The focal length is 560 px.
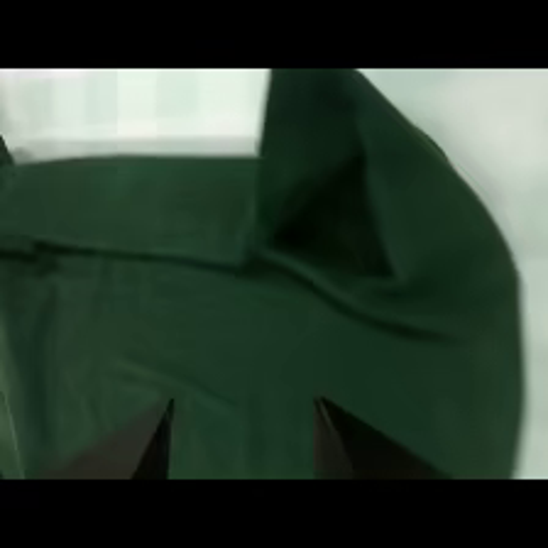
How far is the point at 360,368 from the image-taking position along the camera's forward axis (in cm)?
28.5

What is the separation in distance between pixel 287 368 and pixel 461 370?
0.291ft

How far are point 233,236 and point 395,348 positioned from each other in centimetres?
10.9

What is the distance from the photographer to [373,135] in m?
0.265

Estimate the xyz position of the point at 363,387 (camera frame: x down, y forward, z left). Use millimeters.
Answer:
(42, 284, -63)

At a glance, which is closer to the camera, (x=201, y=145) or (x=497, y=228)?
(x=497, y=228)

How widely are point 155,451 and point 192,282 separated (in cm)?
18.2

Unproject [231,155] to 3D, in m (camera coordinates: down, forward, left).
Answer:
(-0.087, 0.327, 0.004)

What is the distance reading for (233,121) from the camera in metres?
0.325

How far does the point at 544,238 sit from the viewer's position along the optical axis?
0.235 meters

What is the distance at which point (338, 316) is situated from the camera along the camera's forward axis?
11.49 inches

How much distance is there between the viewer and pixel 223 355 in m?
0.325

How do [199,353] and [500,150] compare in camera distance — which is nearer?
[500,150]

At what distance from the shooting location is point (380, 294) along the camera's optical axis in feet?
0.907

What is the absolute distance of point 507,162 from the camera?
0.786 feet

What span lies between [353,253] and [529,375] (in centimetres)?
9.8

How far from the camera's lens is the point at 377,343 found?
0.282 m

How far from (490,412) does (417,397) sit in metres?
0.032

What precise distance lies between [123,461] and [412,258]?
17.6 centimetres

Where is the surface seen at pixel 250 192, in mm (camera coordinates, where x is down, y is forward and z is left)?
(-63, 314, -7)
